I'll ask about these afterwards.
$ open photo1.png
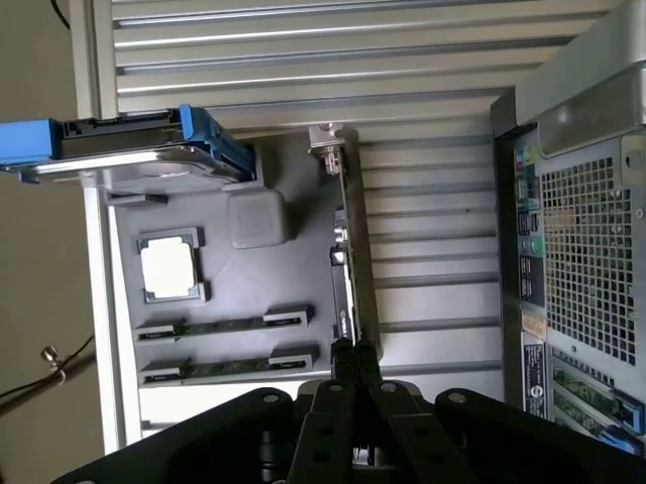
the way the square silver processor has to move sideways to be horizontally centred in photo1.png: right.
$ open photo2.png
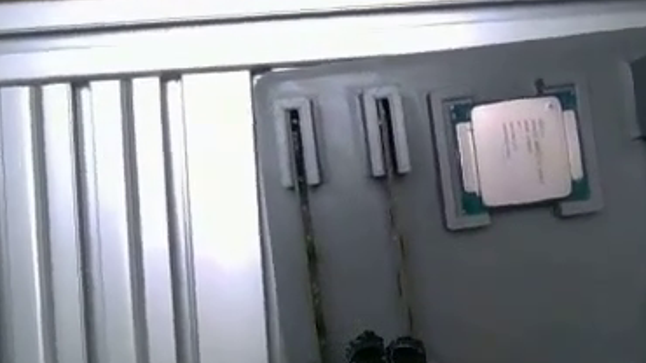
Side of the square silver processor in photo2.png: right.
